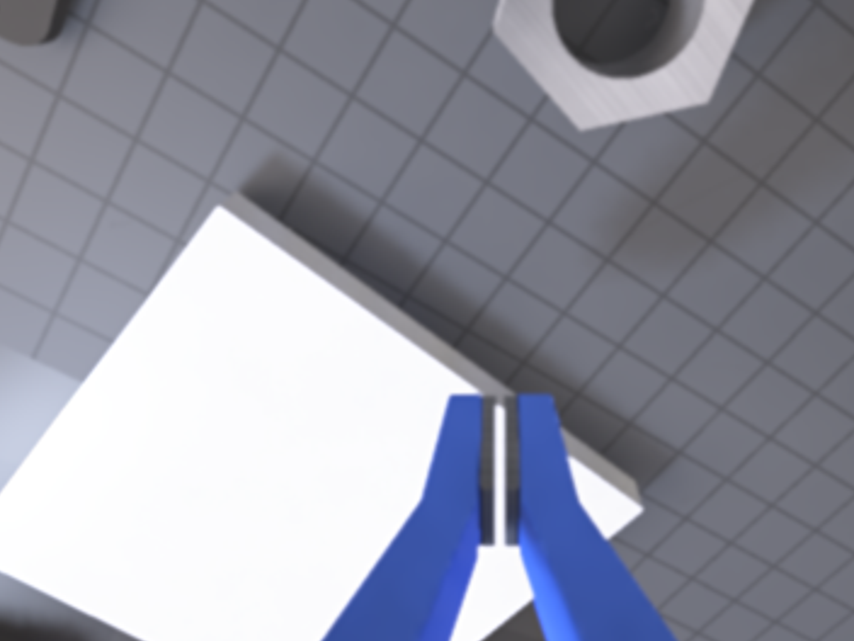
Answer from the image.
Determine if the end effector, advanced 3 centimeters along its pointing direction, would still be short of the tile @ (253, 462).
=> Nope
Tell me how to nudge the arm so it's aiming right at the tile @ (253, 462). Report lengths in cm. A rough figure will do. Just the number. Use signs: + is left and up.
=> [+5, -2]
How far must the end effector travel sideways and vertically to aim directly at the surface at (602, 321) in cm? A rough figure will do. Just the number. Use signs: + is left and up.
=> [-2, +0]
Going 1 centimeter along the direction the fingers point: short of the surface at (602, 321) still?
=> Yep
